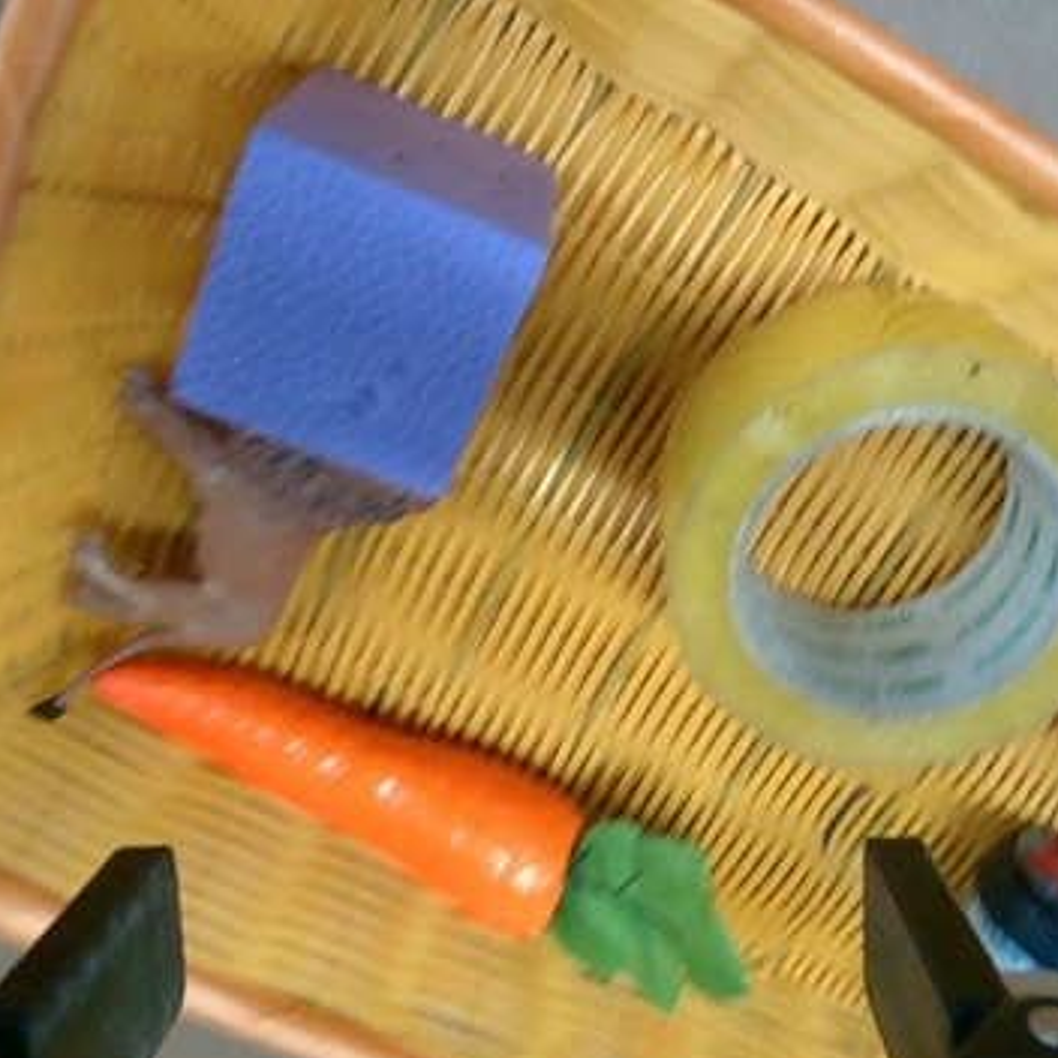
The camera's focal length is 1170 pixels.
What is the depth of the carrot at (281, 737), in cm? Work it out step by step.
Real size ≈ 13.5 cm
Edge pixels: (123, 659), (564, 879)
Apparent size = √((564 - 123)² + (879 - 659)²) = 493 px
Depth = focal length × real size / apparent size = 1170 × 13.5 / 493 = 32.0 cm
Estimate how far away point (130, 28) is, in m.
0.22
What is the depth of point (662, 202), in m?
0.28
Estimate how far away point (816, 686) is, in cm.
28.5
